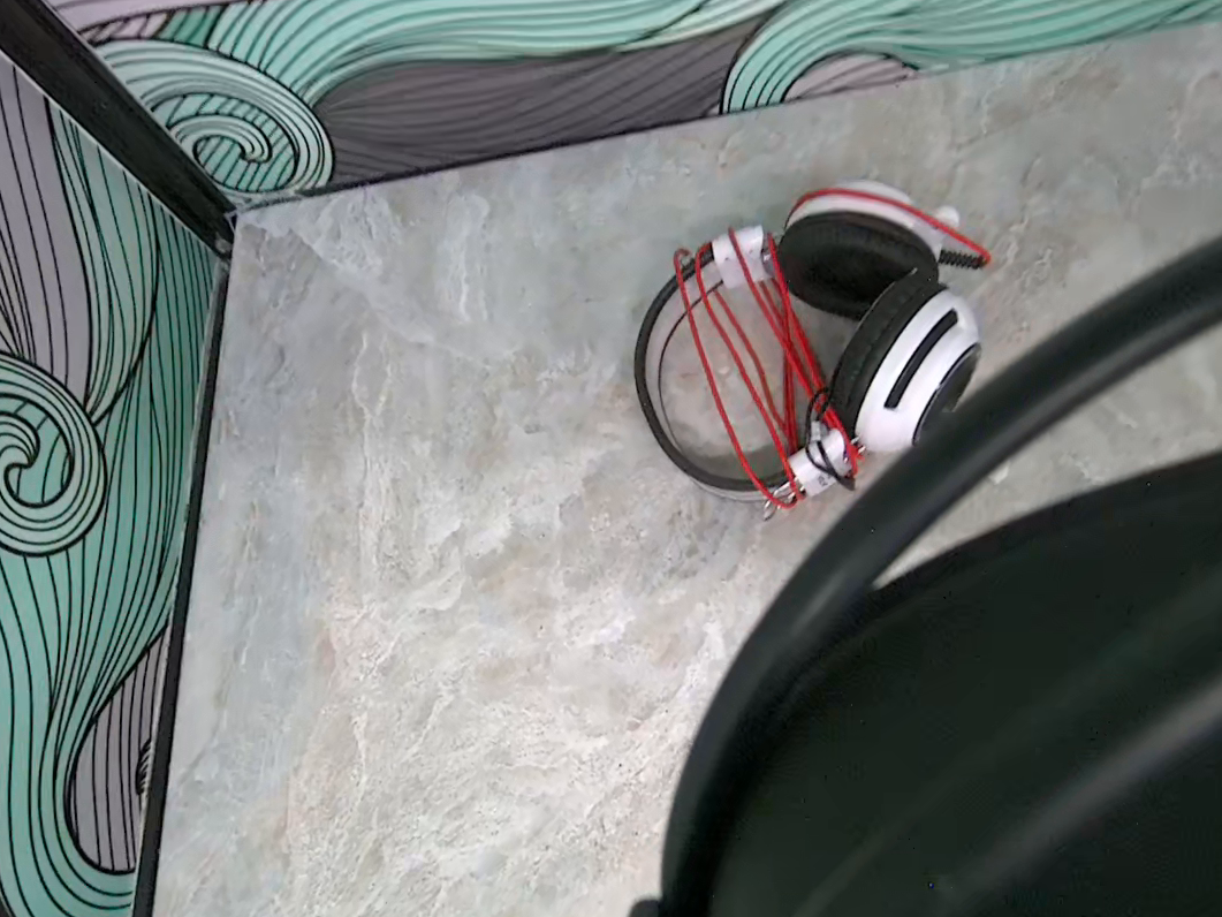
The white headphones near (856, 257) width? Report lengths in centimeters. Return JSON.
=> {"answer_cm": 14.5}
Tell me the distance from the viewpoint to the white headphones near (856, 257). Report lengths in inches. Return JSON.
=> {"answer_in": 18.3}
